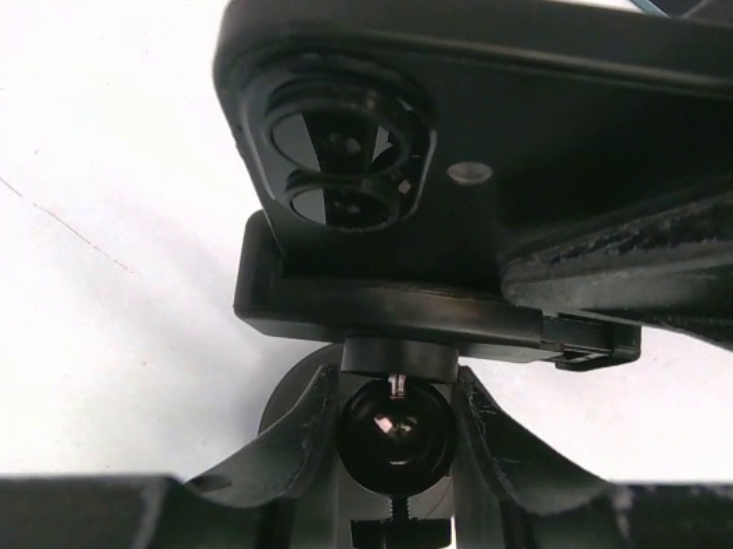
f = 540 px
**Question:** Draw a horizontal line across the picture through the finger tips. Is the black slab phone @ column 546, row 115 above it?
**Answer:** yes

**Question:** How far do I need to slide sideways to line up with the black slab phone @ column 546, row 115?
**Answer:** right 1.7 cm

